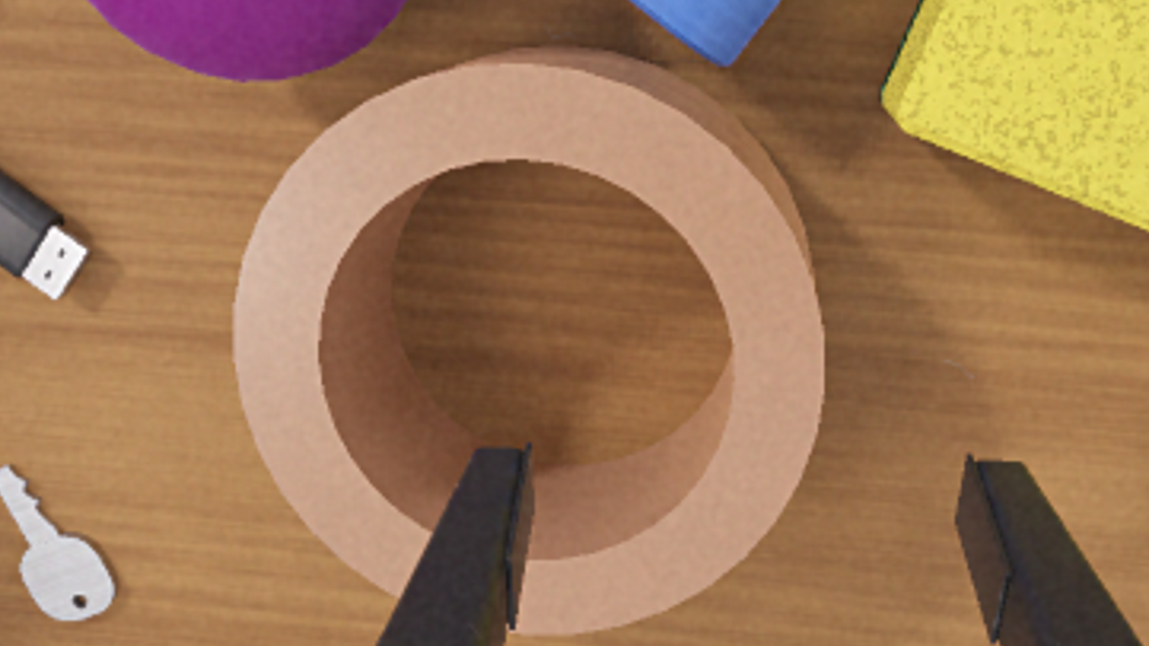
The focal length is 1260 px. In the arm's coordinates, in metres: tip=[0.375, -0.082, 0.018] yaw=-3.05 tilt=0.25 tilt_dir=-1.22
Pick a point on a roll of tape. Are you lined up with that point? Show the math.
Roll of tape: at (408, 450)
Spot straight below the gripper: (751, 309)
Gap right in the picture ≈ -0.069 m
Gap up in the picture ≈ -0.038 m
Picture right, in the arm's axes = (cos(yaw), sin(yaw)) = (cos(-3.05), sin(-3.05)) = (-0.996, -0.091)
Picture up, in the arm's axes = (-sin(yaw), cos(yaw)) = (0.091, -0.996)
Move = gap right × picture right + gap up × picture up = -0.069 × (-0.996, -0.091) + (-0.038) × (0.091, -0.996) = (0.065, 0.044) m
Target = tip + move = (0.375, -0.082) + (0.065, 0.044) = (0.440, -0.038) m
Distance to move = √(0.065² + 0.044²) = 0.078 m
Lined up (within 0.02 m)? 0.078 ≥ 0.02, so no
